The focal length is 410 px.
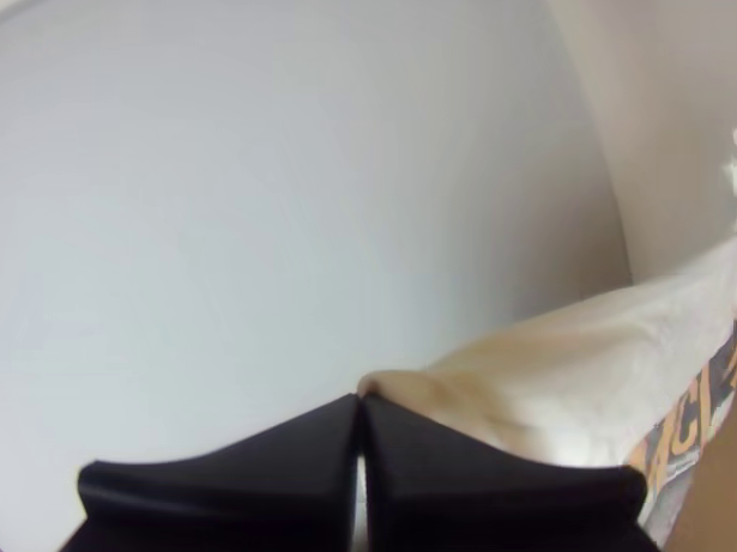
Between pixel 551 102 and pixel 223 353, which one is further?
pixel 551 102

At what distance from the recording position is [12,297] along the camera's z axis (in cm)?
43.0

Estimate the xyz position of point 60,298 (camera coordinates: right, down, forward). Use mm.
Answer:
(-421, 25, 452)

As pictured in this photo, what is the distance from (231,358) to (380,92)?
1.374 feet

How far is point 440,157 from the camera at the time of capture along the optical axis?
0.572m

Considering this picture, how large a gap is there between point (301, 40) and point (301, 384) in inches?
19.06

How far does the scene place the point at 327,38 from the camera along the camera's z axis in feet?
1.698

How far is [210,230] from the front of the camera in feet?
1.647

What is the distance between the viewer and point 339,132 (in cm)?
53.5

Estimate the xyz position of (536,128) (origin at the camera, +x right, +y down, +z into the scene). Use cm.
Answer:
(27.4, -24.4, 60.9)

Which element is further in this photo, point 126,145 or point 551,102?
point 551,102

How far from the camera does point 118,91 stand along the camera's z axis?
450 mm

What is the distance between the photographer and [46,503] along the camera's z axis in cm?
45.7

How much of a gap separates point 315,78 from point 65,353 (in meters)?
0.520

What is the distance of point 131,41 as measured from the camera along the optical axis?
445mm

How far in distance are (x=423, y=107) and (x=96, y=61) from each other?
483 millimetres

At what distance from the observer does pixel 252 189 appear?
1.680ft

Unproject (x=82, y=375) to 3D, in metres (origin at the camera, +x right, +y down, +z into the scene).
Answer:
(-0.402, 0.135, 0.467)

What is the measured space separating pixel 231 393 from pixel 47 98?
0.514 metres

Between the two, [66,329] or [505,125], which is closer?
[66,329]

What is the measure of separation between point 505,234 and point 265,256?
0.355m
